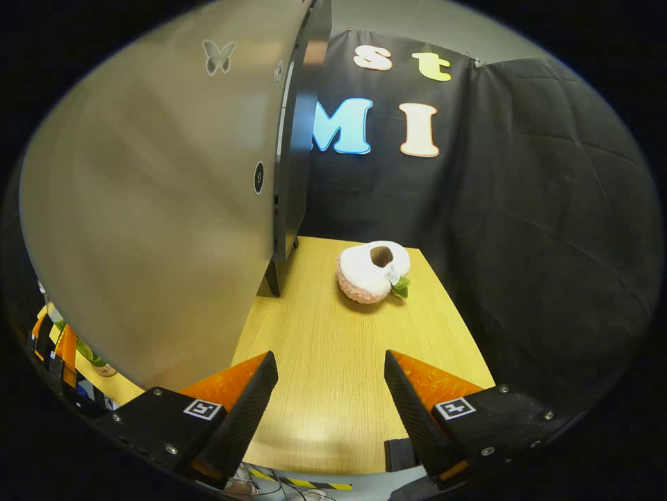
> Is pixel (303, 303) more distant from the camera than 20 cm? (Y/N)
Y
> Between pixel (221, 337) and pixel (201, 280), which is nearer the lens?
Pixel (201, 280), I think.
> From where this photo was taken, how far away is pixel (169, 219)? Give it in cm.
Maybe 10.4 cm.
> Find the difference in distance from the camera, pixel (514, 309) versus pixel (219, 257). Give it in cm.
By about 32.3 cm.
> how far pixel (385, 106) from pixel (221, 337)
Give it in cm.
About 95.2 cm apart.
> Give me the range from the camera to pixel (385, 106). Give it in cm.
I'd estimate 67.9 cm.
